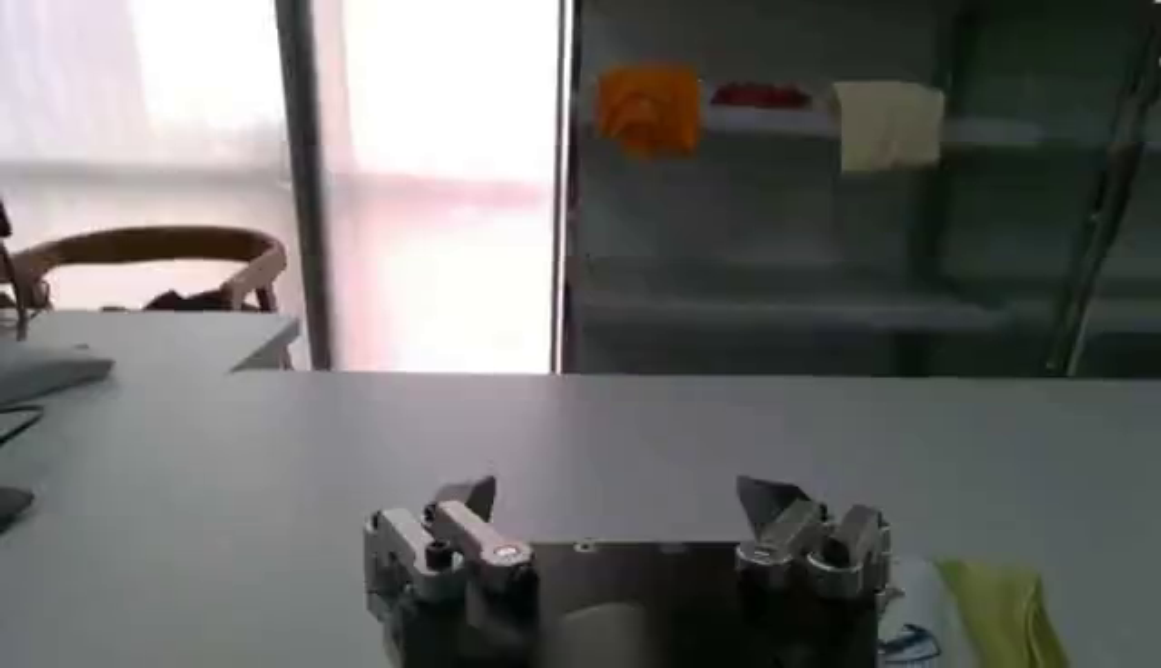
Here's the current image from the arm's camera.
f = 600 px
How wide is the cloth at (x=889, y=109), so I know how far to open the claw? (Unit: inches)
7.6 inches wide.
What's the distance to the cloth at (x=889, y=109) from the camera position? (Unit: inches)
It's 42.9 inches away.
